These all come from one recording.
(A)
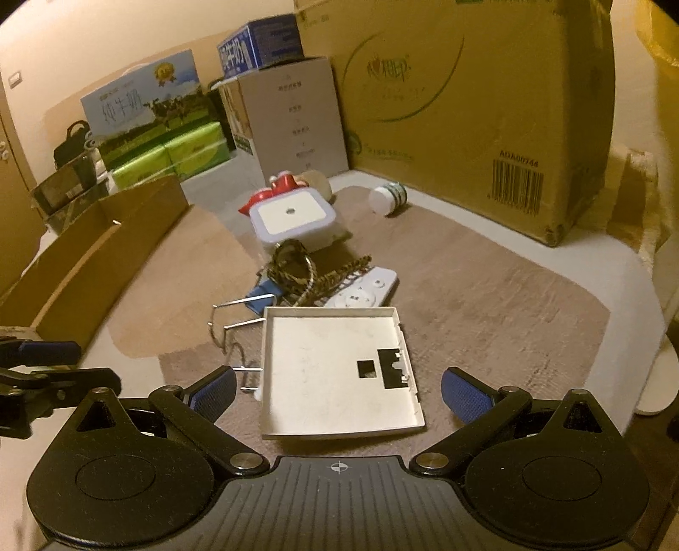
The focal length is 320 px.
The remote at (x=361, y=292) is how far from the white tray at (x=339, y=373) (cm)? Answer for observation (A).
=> About 7.5 centimetres
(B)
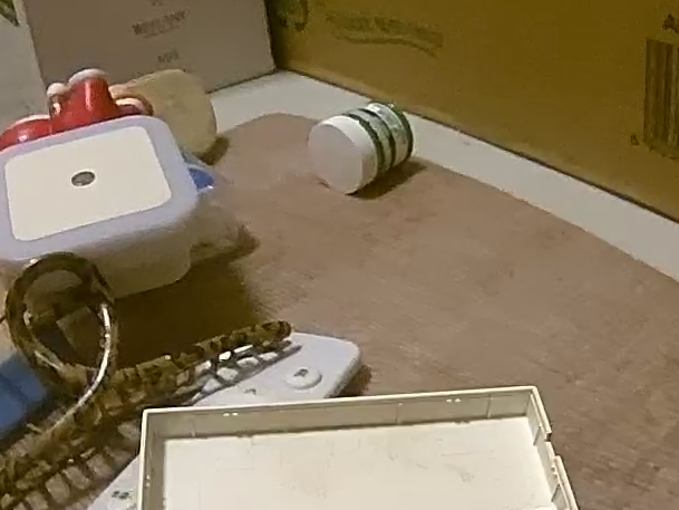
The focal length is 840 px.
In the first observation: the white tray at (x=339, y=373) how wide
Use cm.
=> About 8.9 centimetres
